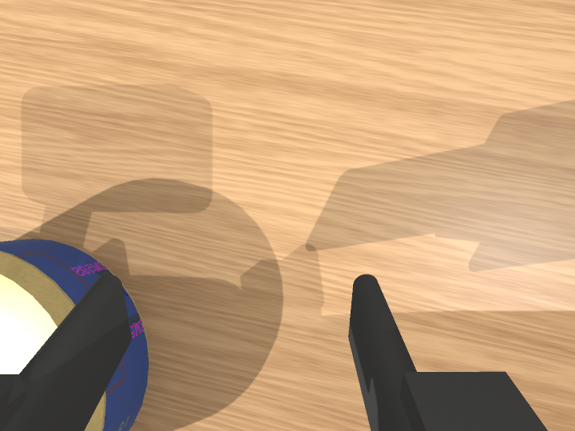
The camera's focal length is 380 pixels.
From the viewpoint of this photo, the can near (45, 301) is 10.2 cm away.
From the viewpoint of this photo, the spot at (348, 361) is 12.8 cm away.
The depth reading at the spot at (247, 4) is 13.0 cm.
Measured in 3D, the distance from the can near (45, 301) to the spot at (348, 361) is 9.3 cm.
